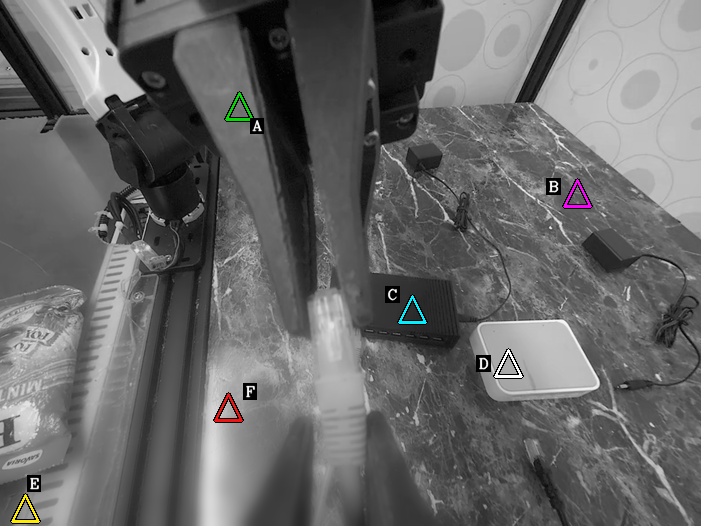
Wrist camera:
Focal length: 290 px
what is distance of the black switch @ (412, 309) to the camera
roughly 32.0 cm
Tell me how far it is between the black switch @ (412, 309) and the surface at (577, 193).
roughly 39.5 cm
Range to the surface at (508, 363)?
roughly 29.6 cm
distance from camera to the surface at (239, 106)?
roughly 7.5 cm
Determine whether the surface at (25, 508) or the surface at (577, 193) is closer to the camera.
the surface at (25, 508)
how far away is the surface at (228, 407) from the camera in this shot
roughly 27.0 cm
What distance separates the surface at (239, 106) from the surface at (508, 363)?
roughly 31.5 cm
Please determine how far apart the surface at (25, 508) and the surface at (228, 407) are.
roughly 15.2 cm
